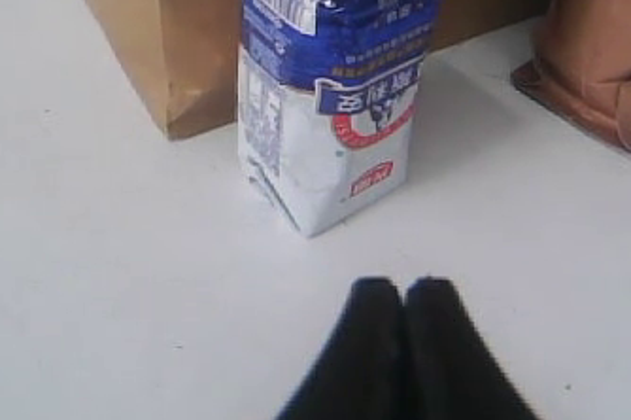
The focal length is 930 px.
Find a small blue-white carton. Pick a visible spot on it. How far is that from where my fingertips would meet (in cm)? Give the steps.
Where the fingertips would meet: at (402, 346), depth: about 12.0 cm
Small blue-white carton: at (339, 55), depth: about 24.6 cm
Ahead = object depth - fingertip depth = 24.6 - 12.0 = 12.6 cm
Right of the fingertips: about -1.5 cm
Down from the fingertips: about -4.3 cm
Total distance = sqrt(ahead^2 + right^2 + down^2) = sqrt(12.6^2 + (-1.5)^2 + (-4.3)^2) = 13.4 cm
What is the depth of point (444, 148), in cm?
33.7
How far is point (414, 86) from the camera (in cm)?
27.9
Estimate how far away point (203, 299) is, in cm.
28.2
